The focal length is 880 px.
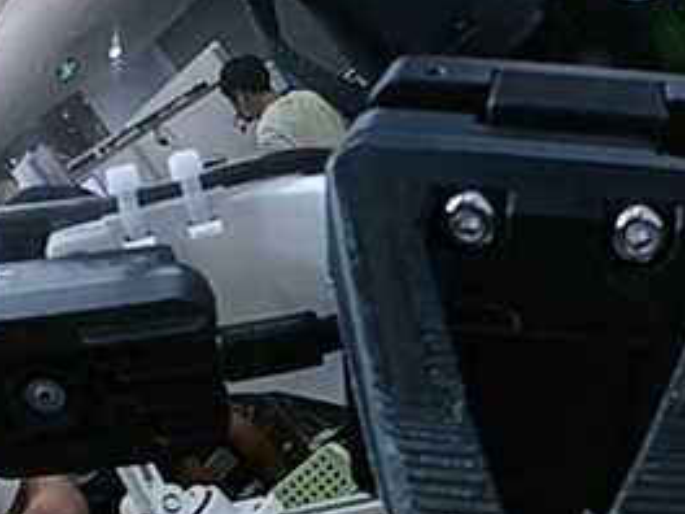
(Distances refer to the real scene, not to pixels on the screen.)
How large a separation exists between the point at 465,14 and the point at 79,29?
4.443 meters

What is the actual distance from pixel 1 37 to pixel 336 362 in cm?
480.3

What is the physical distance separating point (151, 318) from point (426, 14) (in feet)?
0.308

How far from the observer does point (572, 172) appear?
0.106 meters

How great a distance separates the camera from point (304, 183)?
15.9 cm

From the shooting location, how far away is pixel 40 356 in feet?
0.467

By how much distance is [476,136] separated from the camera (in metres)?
0.116

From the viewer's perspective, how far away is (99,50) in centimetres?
426.3

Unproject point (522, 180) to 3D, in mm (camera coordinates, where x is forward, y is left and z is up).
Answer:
(107, -22, 9)

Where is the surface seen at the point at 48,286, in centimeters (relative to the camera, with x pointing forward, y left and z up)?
(14.5, 5.0, -0.5)

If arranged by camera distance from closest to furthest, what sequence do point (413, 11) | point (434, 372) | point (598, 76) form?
point (434, 372)
point (598, 76)
point (413, 11)

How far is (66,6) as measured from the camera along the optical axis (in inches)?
167.92

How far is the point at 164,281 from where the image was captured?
0.476 feet

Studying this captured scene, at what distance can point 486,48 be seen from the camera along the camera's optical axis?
0.632ft

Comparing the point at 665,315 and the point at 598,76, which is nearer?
the point at 665,315

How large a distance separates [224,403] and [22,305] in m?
0.038

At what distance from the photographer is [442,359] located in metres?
0.092

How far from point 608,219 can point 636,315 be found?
0.043ft

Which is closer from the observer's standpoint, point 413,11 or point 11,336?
point 11,336

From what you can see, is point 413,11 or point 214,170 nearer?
point 214,170

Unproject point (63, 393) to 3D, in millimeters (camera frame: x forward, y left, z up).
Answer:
(146, 48, -23)

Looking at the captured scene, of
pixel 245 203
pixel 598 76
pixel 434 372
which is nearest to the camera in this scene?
pixel 434 372

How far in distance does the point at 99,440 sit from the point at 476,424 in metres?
0.088
